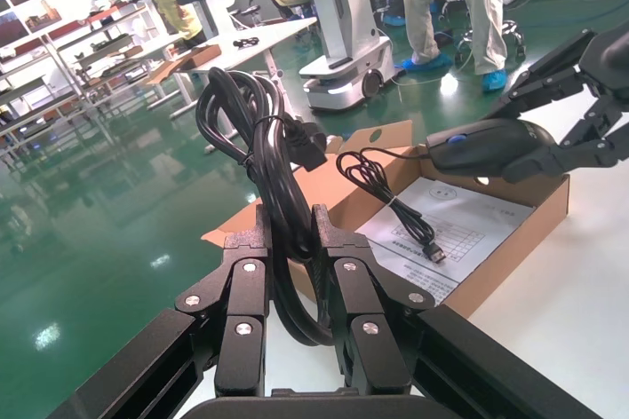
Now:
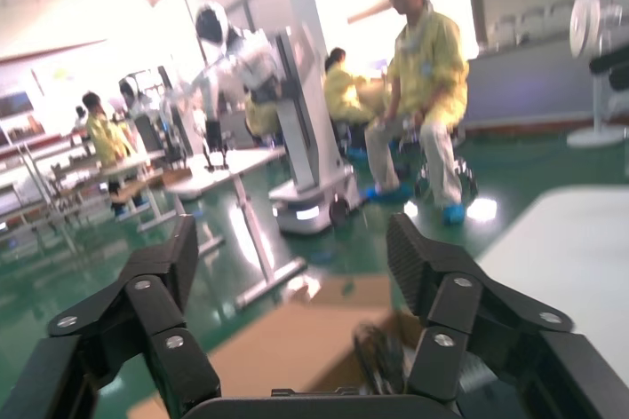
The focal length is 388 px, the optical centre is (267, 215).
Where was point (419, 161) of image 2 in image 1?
[464, 24]
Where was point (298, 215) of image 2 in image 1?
[330, 91]
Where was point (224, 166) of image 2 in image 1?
[253, 41]
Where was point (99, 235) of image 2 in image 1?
[133, 125]
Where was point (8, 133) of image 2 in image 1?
[25, 21]
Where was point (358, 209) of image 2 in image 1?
[392, 82]
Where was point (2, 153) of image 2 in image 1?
[24, 44]
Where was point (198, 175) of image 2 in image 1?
[227, 53]
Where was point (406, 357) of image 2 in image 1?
[421, 184]
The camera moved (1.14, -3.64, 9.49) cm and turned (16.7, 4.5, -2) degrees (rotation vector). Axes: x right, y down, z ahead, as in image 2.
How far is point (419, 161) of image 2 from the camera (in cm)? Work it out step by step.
In image 1: (464, 24)
Lens distortion: small
Without the rotation = (464, 24) rotated by (-16.7, -4.5, 2) degrees = (416, 159)
Shift in x = 416 - 419 = -3 px, too small to triangulate
Estimated depth: about 327.5 cm
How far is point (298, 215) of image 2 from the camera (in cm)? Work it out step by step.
In image 1: (330, 91)
Lens distortion: small
Without the rotation = (330, 91) rotated by (-16.7, -4.5, 2) degrees = (299, 210)
Shift in y = 210 - 215 = -5 px, too small to triangulate
Estimated depth: about 257.8 cm
